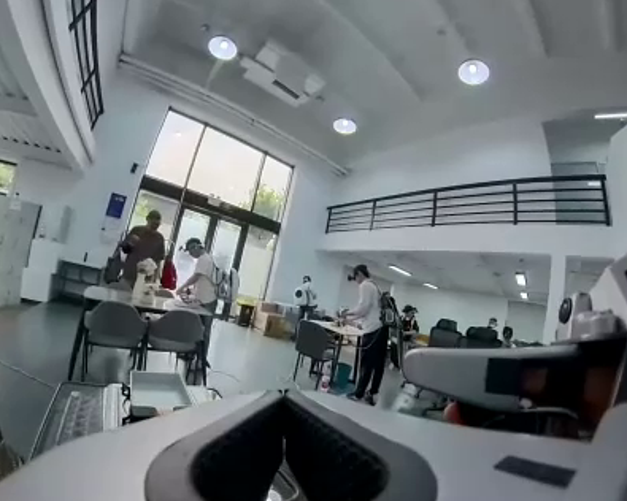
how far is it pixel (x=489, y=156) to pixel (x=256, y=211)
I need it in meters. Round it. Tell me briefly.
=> Roughly 5.3 metres in a straight line.
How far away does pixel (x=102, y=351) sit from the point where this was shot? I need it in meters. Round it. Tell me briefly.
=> About 1.9 metres.
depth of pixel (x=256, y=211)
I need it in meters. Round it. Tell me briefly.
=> That's 6.0 metres.
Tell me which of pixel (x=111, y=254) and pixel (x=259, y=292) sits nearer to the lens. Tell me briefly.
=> Should be pixel (x=111, y=254).
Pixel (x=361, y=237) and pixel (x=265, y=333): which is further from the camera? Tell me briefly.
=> Pixel (x=361, y=237), I'd say.
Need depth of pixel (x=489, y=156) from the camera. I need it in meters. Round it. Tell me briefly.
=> Around 4.1 metres.
